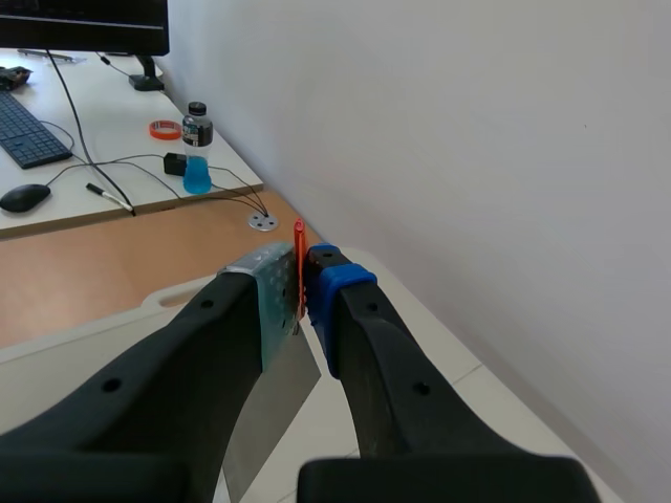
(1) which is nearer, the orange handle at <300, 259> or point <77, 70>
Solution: orange handle at <300, 259>
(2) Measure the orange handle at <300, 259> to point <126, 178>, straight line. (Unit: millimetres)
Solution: 1048
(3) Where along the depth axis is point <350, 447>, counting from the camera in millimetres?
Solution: 417
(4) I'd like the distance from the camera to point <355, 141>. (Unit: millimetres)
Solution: 830
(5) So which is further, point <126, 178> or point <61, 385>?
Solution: point <126, 178>
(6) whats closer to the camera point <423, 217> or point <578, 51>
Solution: point <578, 51>
